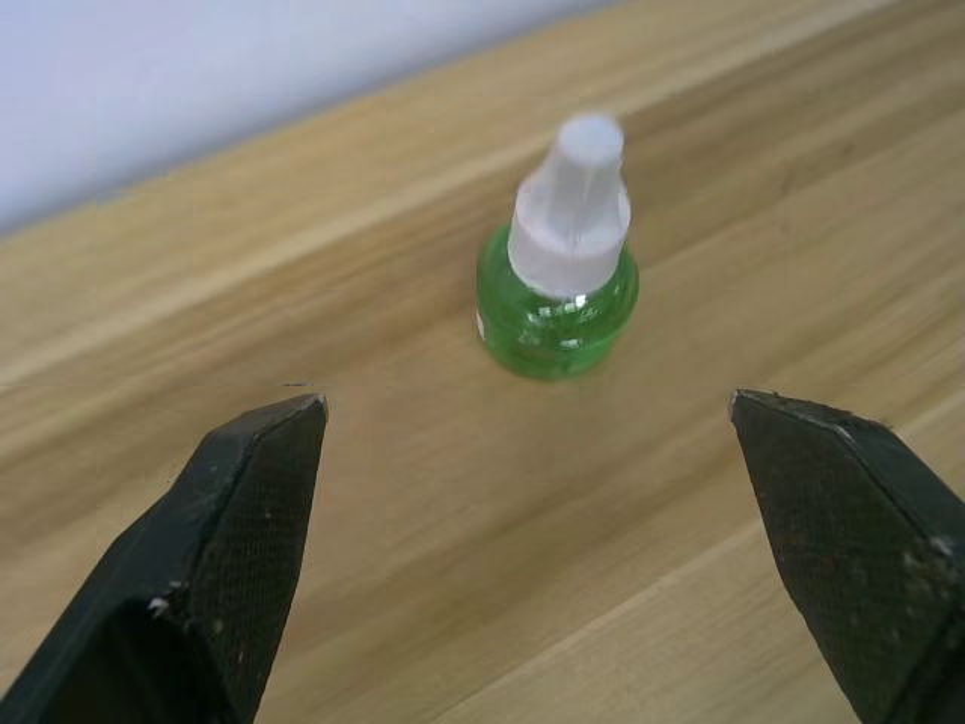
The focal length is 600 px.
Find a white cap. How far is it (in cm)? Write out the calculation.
Location: (570, 219)
Edges: (555, 296), (593, 114)
Size in pixels = sqrt((593 - 555)^2 + (296 - 114)^2) = 186 px
True size ≈ 4.2 cm
Distance = focal length * true size / size in pixels = 600 * 4.2 / 186 = 13.5 cm
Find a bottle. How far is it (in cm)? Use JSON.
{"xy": [558, 282], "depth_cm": 13.8}
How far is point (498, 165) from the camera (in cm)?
21.5
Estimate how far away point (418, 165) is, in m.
0.216
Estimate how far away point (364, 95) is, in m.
0.232
